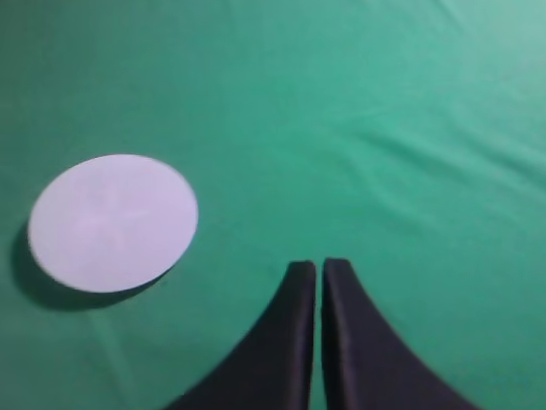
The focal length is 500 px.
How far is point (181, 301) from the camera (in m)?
0.350
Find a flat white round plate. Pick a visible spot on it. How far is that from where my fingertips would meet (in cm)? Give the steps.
Where the fingertips would meet: pixel (322, 298), depth ≈ 12.0 cm
Flat white round plate: pixel (112, 221), depth ≈ 38.0 cm
Forward = object depth - fingertip depth = 38.0 - 12.0 = 26.0 cm
Right of the fingertips ≈ -15.5 cm
Down from the fingertips ≈ 0.9 cm
Straight-line distance = sqrt(forward^2 + right^2 + down^2) = sqrt(26.0^2 + (-15.5)^2 + 0.9^2) = 30.3 cm
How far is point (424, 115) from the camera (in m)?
0.447
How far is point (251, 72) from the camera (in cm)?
48.4
